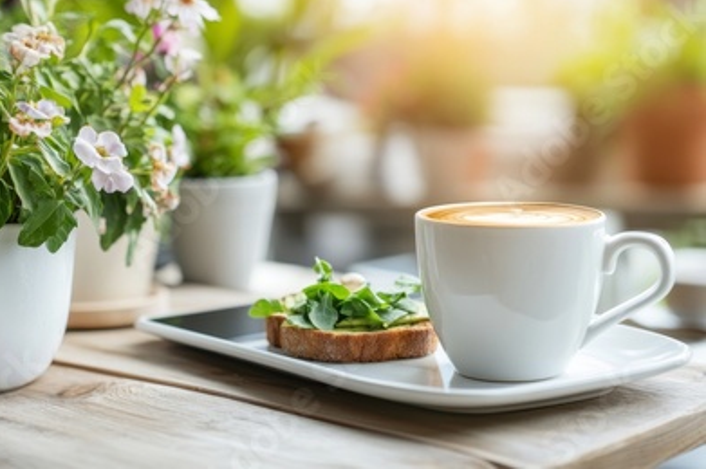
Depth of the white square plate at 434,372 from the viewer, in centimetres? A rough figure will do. Its depth is about 88 centimetres.
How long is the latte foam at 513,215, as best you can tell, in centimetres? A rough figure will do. Estimated 8 centimetres.
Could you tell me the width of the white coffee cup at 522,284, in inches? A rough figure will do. Somewhere near 4 inches.
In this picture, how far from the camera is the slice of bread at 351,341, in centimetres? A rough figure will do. Maybe 90 centimetres.
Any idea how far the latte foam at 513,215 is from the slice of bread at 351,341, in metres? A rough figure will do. Around 0.10 metres, point to point.
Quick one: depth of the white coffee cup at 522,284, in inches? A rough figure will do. Approximately 33 inches.
